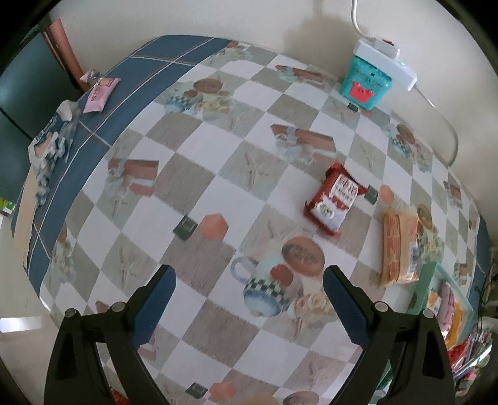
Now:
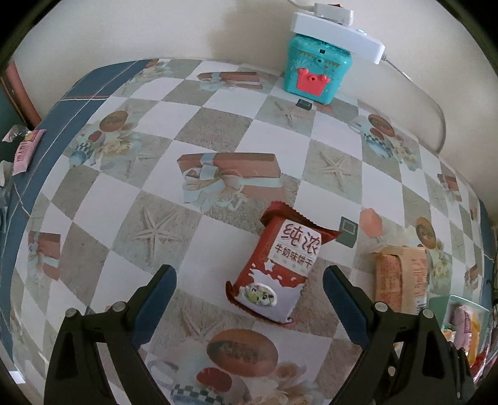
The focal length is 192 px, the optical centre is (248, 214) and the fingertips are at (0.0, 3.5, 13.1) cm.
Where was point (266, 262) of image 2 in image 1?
[329, 193]
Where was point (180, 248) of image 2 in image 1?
[273, 180]
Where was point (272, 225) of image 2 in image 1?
[332, 175]
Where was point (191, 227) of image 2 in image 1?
[281, 169]
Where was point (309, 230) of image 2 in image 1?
[352, 183]
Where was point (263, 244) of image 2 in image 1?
[328, 183]
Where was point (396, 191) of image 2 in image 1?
[407, 180]
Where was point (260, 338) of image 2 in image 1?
[316, 247]
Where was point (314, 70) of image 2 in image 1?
[364, 85]
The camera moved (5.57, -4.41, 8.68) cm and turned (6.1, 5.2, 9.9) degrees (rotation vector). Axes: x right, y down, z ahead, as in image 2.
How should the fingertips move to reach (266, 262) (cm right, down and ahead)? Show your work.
Match in image 1: (329, 193)
Lens distortion: too large to triangulate
Depth by eye ≈ 11.4 cm
Right of the camera = (x - centre x) · depth / focal length = (266 - 248) · 11.4 / 192 = 1.1 cm
Down from the camera = (y - centre y) · depth / focal length = (262 - 214) · 11.4 / 192 = 2.9 cm
From the fingertips = (right, down, depth) - fingertips = (1.1, 2.9, 11.4) - (0.0, 3.5, 13.1) = (1.1, -0.6, -1.7) cm
Between the fingers? yes
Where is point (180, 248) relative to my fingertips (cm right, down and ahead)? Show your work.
Match in image 1: (273, 180)
Lens distortion: small
Corrected for the turn = (273, 180) rotated by (-6.1, -5.2, -9.9) degrees = (251, 199)
Disparity in x = 251 - 180 = 71 px
Pixels from centre = 251 - 248 = 3 px
Depth = (focal length · move right - pixels from centre · move ahead) / disparity = (192 · 5.57 - 3 · 8.68) / 71 = (1069.44 - 26.04) / 71 = 1043.4 / 71 = 14.7 cm
Right of the camera ≈ -5.5 cm
Down from the camera ≈ 2.7 cm
From the fingertips = (right, down, depth) - fingertips = (-5.5, 2.7, 14.7) - (0.0, 3.5, 13.1) = (-5.5, -0.8, 1.6) cm
Between the fingers? no
